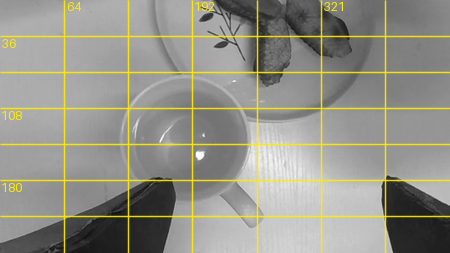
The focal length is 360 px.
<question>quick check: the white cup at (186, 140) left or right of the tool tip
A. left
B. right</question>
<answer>A</answer>
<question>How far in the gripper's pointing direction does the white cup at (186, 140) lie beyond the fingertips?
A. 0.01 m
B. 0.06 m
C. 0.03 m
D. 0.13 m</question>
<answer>D</answer>
